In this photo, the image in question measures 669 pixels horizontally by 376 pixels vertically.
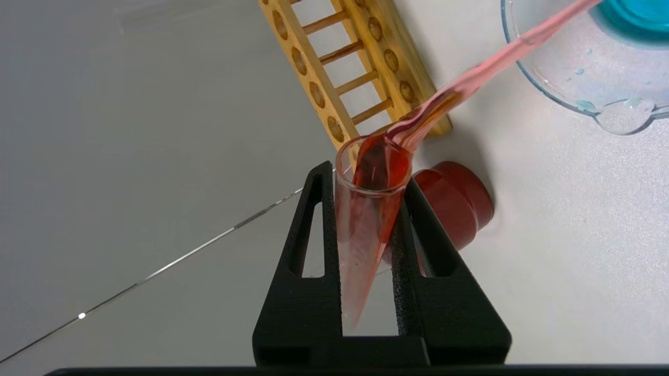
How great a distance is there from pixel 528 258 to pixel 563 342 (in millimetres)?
91

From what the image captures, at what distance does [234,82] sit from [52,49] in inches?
7.91

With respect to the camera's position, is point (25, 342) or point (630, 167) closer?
point (630, 167)

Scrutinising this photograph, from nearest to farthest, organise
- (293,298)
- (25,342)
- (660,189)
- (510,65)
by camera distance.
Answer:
(293,298), (660,189), (510,65), (25,342)

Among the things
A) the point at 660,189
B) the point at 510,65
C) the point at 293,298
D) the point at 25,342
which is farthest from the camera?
the point at 25,342

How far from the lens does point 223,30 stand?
1.422 ft

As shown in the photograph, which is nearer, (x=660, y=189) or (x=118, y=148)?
(x=660, y=189)

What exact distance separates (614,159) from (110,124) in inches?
18.56

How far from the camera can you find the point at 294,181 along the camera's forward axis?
460mm

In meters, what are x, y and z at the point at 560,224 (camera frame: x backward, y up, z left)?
(-0.233, -0.027, -0.160)

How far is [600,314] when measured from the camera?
0.796ft

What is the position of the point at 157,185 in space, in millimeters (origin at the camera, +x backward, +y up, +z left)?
(-411, 0, 213)

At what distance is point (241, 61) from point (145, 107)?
132mm

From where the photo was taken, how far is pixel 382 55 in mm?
288

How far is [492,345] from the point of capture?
0.064 metres

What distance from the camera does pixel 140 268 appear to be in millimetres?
405

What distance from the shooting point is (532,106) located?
20.6 centimetres

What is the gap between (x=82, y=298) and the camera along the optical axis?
15.32 inches

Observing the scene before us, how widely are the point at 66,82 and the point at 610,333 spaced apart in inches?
22.63

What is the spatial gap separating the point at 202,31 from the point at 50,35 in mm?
164

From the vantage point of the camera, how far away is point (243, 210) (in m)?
0.440

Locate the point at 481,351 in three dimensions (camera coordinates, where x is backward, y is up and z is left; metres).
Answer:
(-0.064, -0.032, -0.029)

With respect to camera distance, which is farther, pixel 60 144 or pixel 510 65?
pixel 60 144
